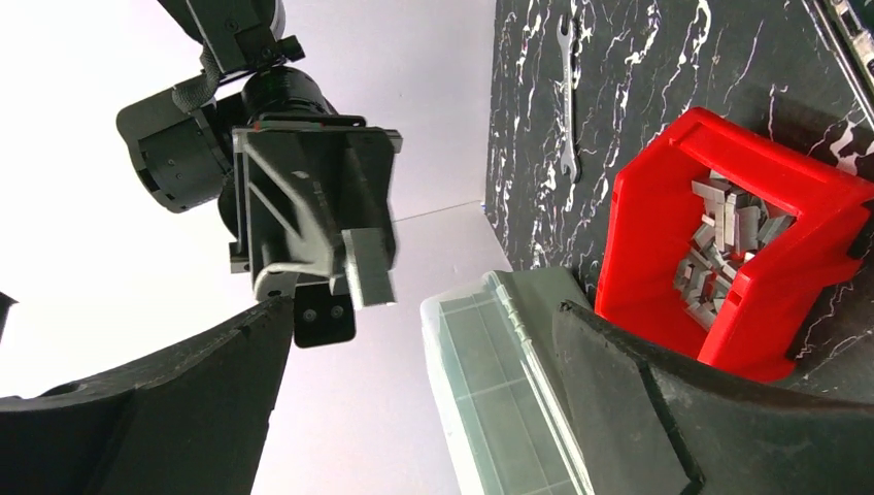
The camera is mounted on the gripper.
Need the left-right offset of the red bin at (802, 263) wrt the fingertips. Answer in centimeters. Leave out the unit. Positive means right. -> 20.1
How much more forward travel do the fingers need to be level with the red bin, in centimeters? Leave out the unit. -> 6.3
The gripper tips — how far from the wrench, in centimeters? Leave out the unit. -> 44.6
